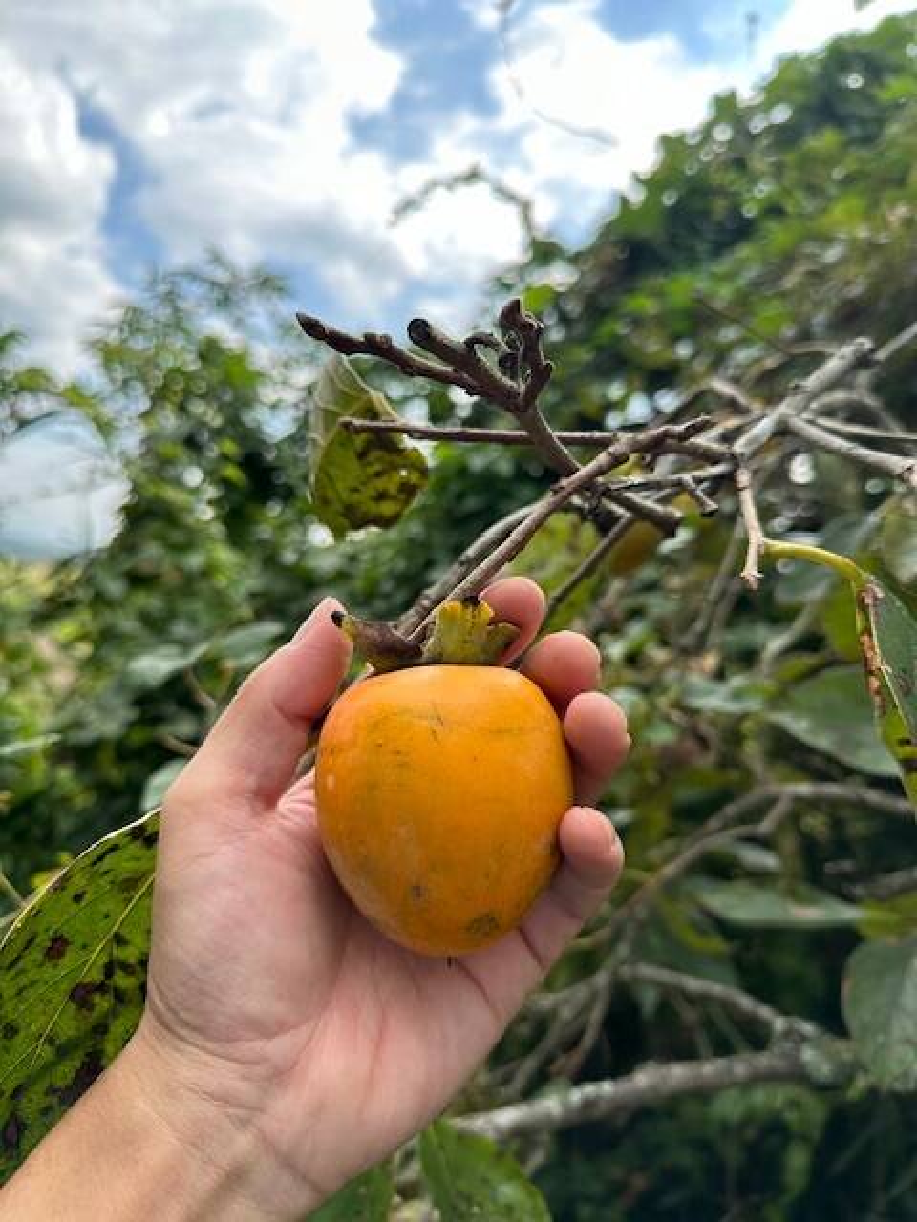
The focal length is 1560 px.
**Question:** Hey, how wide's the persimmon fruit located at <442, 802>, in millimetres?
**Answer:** About 63 mm

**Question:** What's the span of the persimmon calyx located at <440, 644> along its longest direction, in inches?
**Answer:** About 1.7 in

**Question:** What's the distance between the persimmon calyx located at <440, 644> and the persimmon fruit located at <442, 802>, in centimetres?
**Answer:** About 4.6 cm

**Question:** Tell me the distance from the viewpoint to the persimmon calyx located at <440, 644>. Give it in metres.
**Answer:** About 0.410 m

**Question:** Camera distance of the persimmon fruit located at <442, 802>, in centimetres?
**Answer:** About 38.4 cm

